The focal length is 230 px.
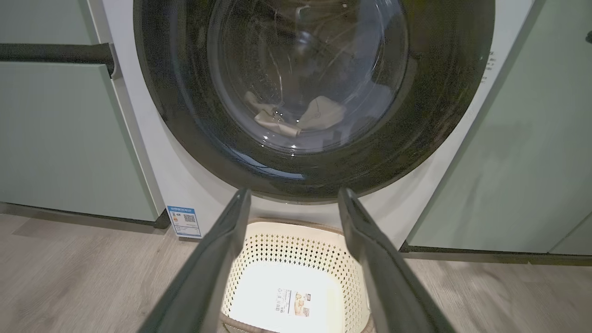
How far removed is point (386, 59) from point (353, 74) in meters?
0.055

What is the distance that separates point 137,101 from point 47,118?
8.13 inches

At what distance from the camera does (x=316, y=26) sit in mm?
330

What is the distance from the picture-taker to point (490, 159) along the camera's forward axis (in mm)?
408

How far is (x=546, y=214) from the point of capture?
490mm

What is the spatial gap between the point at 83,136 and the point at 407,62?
1.953ft

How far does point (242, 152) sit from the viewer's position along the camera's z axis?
40.5 centimetres

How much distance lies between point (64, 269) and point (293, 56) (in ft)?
2.507

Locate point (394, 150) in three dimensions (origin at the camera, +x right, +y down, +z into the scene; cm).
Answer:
(16.4, -2.0, 37.1)

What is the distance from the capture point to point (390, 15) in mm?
292

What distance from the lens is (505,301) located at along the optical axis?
548 mm

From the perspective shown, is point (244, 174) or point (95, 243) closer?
point (244, 174)

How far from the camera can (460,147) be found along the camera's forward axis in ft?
1.307

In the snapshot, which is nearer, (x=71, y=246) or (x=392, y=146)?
(x=392, y=146)

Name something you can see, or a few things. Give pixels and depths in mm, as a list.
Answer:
- white washing machine [194,184]: 484 mm
- door [294,194]: 433 mm

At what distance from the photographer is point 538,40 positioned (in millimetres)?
291

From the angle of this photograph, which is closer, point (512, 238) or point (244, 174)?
point (244, 174)

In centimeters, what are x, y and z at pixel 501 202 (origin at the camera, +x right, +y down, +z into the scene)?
(44.5, 8.6, 47.0)
